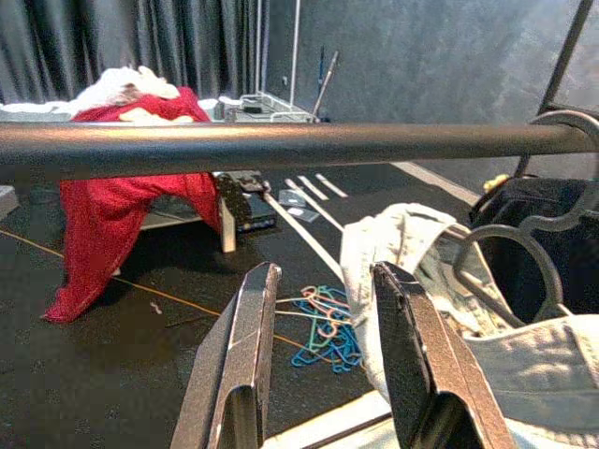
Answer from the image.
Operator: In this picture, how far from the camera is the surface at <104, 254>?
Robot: around 114.8 centimeters
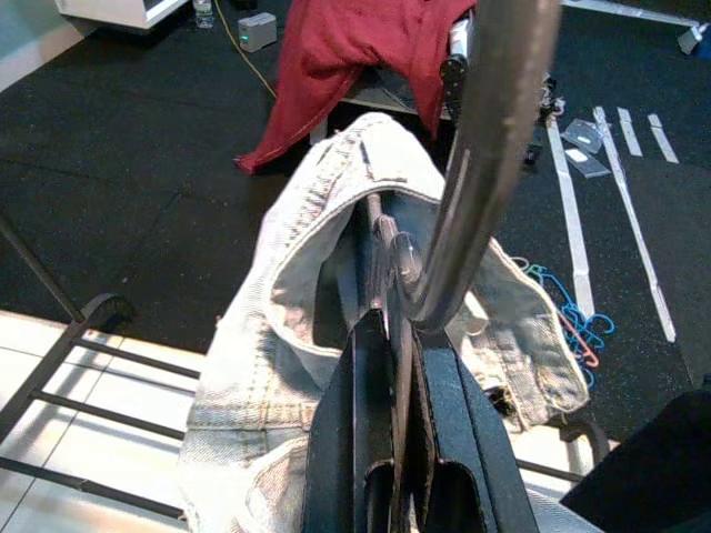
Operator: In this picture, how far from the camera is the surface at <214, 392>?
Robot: around 12.9 centimeters
